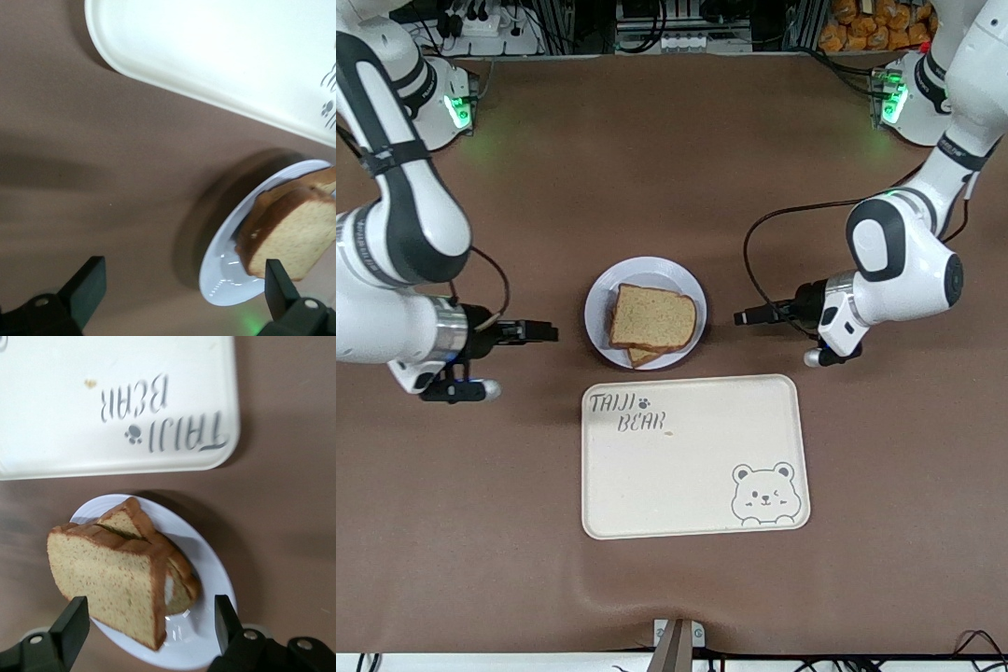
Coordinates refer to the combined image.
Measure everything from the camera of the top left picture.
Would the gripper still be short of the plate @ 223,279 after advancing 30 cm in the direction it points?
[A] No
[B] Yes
A
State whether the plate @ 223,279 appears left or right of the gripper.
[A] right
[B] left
A
